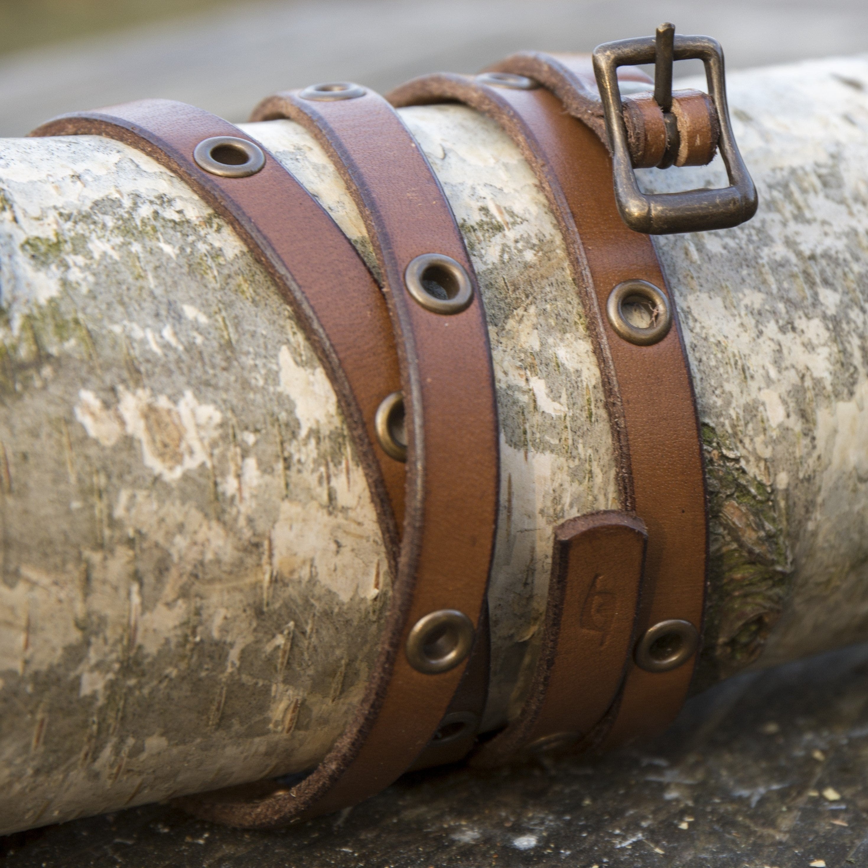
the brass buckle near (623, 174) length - 1 in
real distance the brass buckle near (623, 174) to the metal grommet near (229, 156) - 2 in
